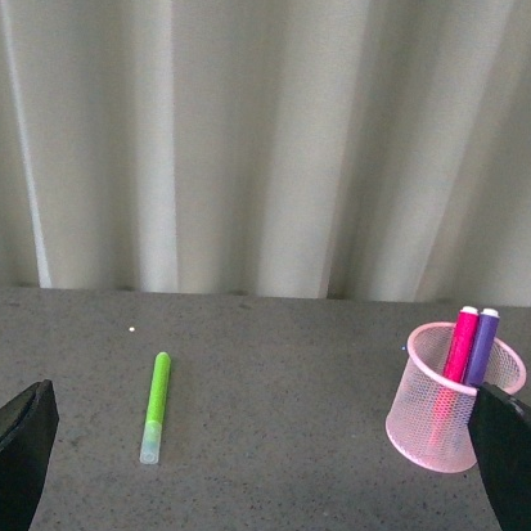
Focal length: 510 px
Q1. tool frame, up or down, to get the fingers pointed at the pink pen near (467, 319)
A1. Down

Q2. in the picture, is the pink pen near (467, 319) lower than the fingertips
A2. No

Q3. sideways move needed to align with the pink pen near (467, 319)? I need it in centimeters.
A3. Right 17.7 centimeters

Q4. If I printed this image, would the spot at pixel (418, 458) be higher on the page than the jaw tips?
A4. No

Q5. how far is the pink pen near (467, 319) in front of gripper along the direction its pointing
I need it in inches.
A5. 9.2 inches

